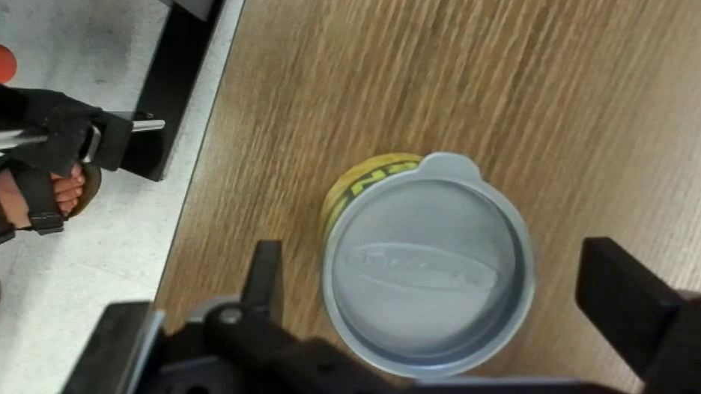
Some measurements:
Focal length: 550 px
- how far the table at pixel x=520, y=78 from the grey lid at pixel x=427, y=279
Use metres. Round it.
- 0.10 metres
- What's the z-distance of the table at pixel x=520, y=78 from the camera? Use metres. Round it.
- 0.22 metres
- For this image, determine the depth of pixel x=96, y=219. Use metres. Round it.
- 0.87 metres
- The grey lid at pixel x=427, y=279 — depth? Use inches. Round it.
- 7 inches
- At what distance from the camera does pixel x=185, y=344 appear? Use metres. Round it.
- 0.11 metres
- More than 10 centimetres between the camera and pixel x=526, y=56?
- yes
